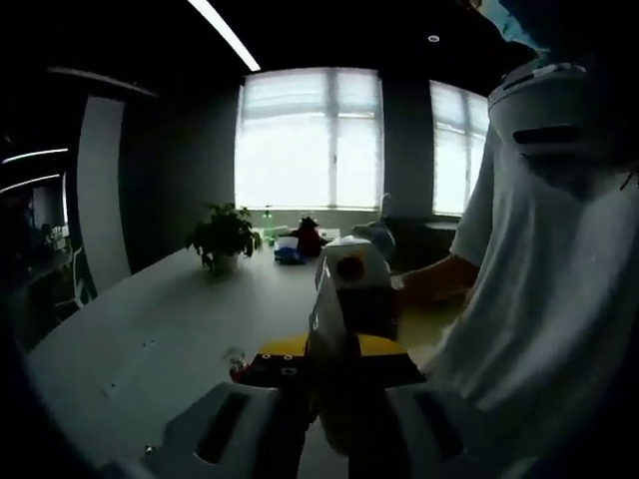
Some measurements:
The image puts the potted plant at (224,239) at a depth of 95 centimetres.
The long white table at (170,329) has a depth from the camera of 52 centimetres.
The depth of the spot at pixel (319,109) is 221 centimetres.
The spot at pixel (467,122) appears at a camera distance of 209 centimetres.
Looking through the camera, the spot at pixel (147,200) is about 119 centimetres away.
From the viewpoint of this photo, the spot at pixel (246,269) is 106 centimetres away.
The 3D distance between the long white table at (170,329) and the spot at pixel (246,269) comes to 56 centimetres.
